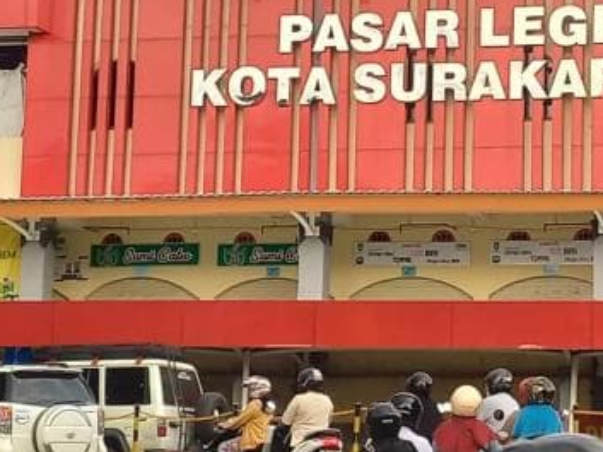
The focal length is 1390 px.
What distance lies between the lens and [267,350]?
83.6 ft

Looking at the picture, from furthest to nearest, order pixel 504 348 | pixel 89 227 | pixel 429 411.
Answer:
pixel 89 227
pixel 504 348
pixel 429 411

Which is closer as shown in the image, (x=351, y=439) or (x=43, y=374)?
(x=43, y=374)

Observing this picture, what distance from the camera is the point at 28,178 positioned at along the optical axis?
2731 cm

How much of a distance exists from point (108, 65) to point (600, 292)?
1036 centimetres

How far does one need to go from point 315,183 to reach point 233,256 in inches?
99.5

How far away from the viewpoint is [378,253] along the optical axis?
1045 inches

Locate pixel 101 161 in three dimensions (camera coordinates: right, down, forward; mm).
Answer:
(-3789, -1224, 26997)

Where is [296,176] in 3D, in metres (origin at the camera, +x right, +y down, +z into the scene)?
(-0.09, -0.91, 26.00)

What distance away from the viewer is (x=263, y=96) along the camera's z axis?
2635cm

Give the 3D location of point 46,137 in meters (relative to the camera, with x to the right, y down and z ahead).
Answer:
(-4.88, -1.70, 27.42)

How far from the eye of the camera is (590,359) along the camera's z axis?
82.9 ft

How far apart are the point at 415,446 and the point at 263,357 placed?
55.4 feet

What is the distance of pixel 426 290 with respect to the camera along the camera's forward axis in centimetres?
2628

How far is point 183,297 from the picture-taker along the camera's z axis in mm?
27255

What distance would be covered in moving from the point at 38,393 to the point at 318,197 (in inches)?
382

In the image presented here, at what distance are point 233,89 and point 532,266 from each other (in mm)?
6524

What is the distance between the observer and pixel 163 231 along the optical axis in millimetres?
27736

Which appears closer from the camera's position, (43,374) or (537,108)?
(43,374)

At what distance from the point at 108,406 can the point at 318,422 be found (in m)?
5.48

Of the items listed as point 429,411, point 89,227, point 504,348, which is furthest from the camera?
point 89,227

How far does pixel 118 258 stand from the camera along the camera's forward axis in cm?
2802
